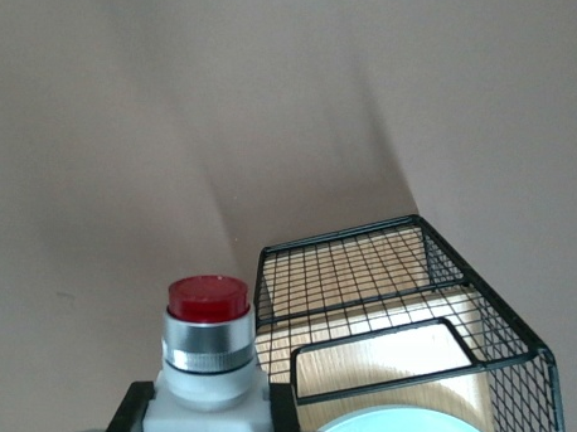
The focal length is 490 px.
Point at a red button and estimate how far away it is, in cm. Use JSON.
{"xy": [204, 300], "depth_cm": 13.5}
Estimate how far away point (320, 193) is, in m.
0.47
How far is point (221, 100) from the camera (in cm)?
45.0
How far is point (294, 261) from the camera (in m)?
0.45
